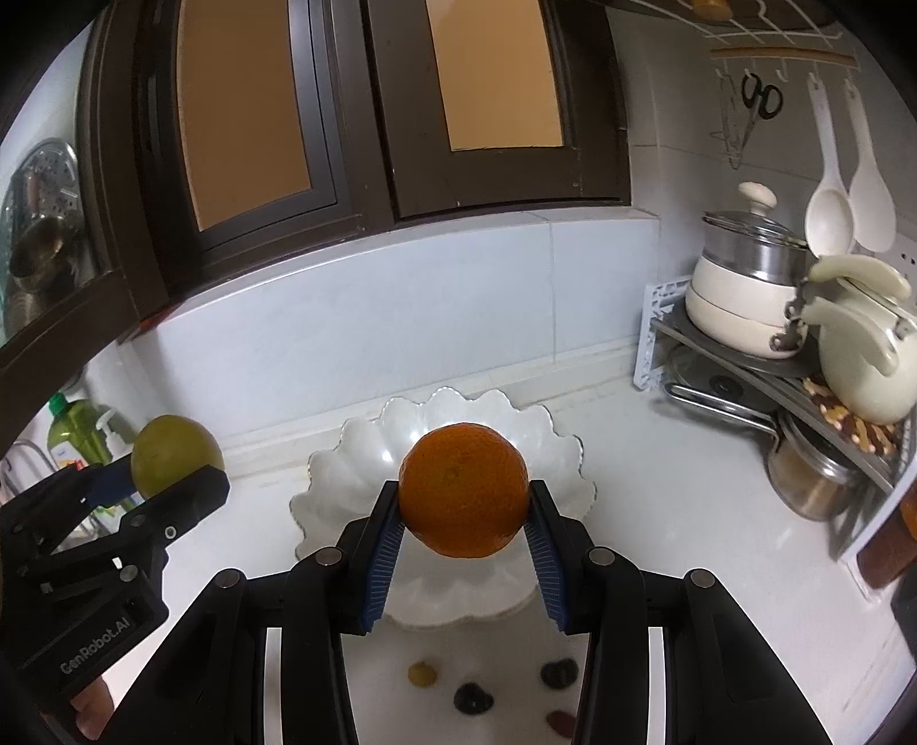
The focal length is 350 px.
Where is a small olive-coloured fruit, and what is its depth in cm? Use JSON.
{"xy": [422, 673], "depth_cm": 20.9}
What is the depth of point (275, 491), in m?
0.41
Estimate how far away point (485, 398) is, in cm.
41.6
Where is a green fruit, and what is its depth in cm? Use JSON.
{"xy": [173, 446], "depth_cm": 10.6}
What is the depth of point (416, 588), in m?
0.28
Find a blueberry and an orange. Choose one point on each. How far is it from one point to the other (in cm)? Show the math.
Blueberry: at (561, 673), depth ≈ 19.3 cm
Orange: at (463, 479), depth ≈ 10.1 cm
Offset in the image plane ≈ 19.5 cm
Depth offset = 19.3 - 10.1 = 9.2 cm
Total distance = √(offset in the image plane² + depth offset²) = √(19.5² + 9.2²) = 21.6 cm
